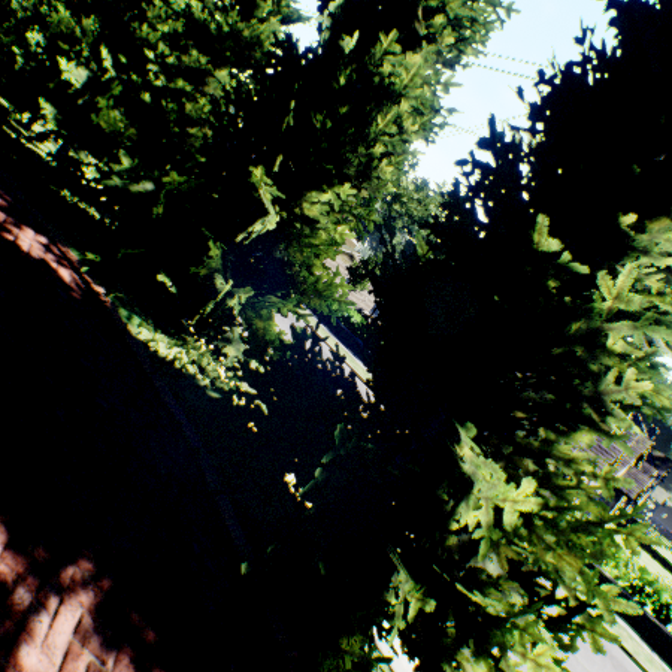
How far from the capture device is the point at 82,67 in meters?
14.5

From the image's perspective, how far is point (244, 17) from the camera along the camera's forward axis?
11.8m

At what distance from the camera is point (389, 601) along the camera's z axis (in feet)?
13.2

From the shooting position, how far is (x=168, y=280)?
730cm

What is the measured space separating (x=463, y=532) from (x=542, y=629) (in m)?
1.05

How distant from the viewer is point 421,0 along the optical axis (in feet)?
25.0

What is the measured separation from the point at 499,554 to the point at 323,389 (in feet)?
6.90

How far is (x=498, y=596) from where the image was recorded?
4461 mm

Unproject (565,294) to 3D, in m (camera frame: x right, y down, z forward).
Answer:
(2.46, -0.46, 4.95)

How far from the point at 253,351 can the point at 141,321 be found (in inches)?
86.2

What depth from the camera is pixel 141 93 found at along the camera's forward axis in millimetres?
11474

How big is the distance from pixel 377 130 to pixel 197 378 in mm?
4823

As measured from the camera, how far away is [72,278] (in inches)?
273

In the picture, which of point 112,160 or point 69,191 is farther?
point 112,160

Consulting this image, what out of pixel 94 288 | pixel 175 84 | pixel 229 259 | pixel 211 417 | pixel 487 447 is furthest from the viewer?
pixel 175 84

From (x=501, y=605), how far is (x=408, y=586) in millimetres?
742

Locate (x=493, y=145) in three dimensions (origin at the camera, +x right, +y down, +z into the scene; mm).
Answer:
(1643, -1995, 4707)

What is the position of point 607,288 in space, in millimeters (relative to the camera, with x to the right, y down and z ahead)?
(2165, -389, 3659)

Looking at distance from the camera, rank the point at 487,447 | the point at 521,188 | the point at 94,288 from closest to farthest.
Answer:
the point at 521,188, the point at 487,447, the point at 94,288

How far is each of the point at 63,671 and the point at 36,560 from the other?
738mm

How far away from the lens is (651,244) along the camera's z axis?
4485mm

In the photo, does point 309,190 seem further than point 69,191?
No

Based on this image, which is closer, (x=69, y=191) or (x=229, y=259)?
(x=229, y=259)
